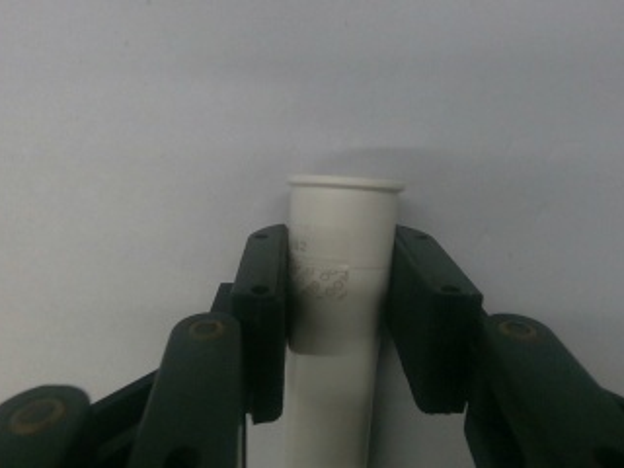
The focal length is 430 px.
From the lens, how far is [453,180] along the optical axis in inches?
4.24

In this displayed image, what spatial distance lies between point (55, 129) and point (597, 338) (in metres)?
0.151

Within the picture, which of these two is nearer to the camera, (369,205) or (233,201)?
(369,205)

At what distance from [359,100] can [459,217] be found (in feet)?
0.127

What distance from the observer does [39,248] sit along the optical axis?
0.374ft

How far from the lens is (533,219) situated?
0.353ft

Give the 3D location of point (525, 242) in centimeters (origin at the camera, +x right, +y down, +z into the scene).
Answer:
(5.3, 0.2, 10.8)

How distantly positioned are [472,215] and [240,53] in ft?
0.236

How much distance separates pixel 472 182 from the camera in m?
0.108

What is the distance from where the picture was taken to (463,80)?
0.348ft

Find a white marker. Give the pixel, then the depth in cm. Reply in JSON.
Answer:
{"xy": [338, 244], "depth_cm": 7.6}

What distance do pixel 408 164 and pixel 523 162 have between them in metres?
0.028

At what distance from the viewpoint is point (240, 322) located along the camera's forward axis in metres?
0.067

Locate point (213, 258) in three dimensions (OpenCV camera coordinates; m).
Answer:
(-0.026, 0.006, 0.112)

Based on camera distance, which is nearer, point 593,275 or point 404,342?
point 404,342

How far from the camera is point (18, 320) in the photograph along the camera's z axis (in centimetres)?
11.6

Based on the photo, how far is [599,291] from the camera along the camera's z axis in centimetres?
10.8
